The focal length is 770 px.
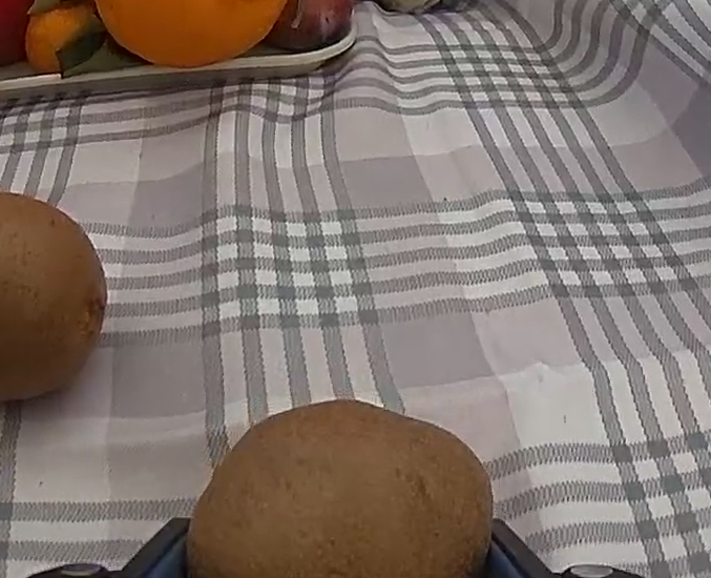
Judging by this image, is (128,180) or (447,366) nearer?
(447,366)

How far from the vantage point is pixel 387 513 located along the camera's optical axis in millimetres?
113

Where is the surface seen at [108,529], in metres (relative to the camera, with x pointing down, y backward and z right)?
(0.054, -0.168, -0.057)

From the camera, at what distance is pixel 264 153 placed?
0.850 feet

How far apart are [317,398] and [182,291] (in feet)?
0.178

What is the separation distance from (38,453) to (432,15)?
0.866ft

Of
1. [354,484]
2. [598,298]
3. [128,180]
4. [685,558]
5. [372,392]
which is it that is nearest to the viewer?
[354,484]

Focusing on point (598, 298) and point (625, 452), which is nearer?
point (625, 452)

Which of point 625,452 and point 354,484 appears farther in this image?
point 625,452

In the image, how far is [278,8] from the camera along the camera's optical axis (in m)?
0.270

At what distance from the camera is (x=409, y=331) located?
8.25 inches

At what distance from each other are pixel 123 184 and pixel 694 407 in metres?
0.190

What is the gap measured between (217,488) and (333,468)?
20mm

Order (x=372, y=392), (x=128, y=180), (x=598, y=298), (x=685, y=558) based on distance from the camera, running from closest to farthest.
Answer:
(x=685, y=558), (x=372, y=392), (x=598, y=298), (x=128, y=180)

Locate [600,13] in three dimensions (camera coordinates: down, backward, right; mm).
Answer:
(-106, -276, 93)

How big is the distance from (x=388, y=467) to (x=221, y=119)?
0.182m

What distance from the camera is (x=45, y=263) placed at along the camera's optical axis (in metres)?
0.175

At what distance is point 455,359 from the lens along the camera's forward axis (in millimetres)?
202

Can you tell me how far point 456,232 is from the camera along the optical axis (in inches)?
9.39

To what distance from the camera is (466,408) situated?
191mm

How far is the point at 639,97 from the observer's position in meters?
0.277

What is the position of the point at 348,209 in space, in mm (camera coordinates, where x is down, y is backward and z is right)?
(-25, -244, -2)

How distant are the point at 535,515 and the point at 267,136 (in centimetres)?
15.9
